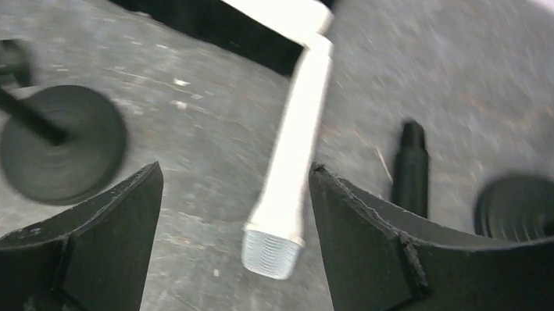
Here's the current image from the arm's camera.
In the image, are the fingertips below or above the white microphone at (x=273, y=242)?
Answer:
above
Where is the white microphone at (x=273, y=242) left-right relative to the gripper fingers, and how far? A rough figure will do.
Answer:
right by 1 inch
